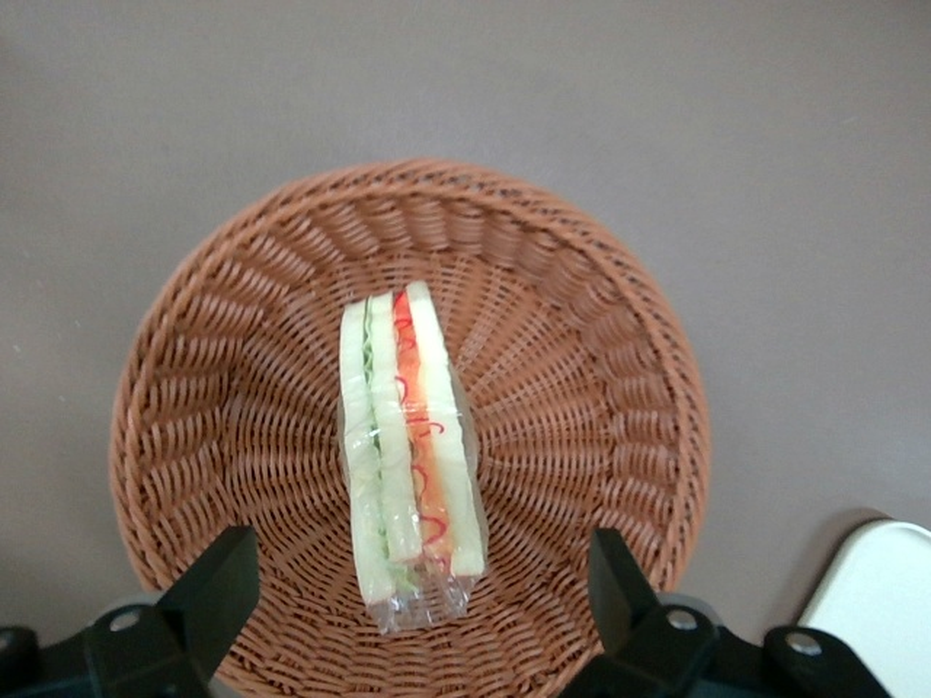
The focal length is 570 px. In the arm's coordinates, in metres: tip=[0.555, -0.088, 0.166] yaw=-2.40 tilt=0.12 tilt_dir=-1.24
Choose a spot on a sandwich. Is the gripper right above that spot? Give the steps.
Sandwich: pixel (410, 455)
Spot straight below the gripper: (430, 488)
Gap right in the picture ≈ -0.008 m
Gap up in the picture ≈ 0.012 m
Picture right, in the arm's axes = (cos(yaw), sin(yaw)) = (cos(-2.40), sin(-2.40)) = (-0.737, -0.675)
Picture up, in the arm's axes = (-sin(yaw), cos(yaw)) = (0.675, -0.737)
Move = gap right · picture right + gap up · picture up = -0.008 · (-0.737, -0.675) + 0.012 · (0.675, -0.737) = (0.014, -0.003) m
Goal = tip + move = (0.555, -0.088) + (0.014, -0.003) = (0.569, -0.091) m
Distance to move = √(0.014² + (-0.003)²) = 0.014 m
Lined up (within 0.02 m)? 0.014 < 0.02, so yes
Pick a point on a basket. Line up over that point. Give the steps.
Basket: pixel (613, 365)
Spot straight below the gripper: (430, 488)
Gap right in the picture ≈ 0.098 m
Gap up in the picture ≈ 0.039 m
Picture right, in the arm's axes = (cos(yaw), sin(yaw)) = (cos(-2.40), sin(-2.40)) = (-0.737, -0.675)
Picture up, in the arm's axes = (-sin(yaw), cos(yaw)) = (0.675, -0.737)
Move = gap right · picture right + gap up · picture up = 0.098 · (-0.737, -0.675) + 0.039 · (0.675, -0.737) = (-0.046, -0.095) m
Goal = tip + move = (0.555, -0.088) + (-0.046, -0.095) = (0.509, -0.183) m
Distance to move = √((-0.046)² + (-0.095)²) = 0.106 m
Lined up to begin with (within 0.02 m)? 0.106 ≥ 0.02, so no
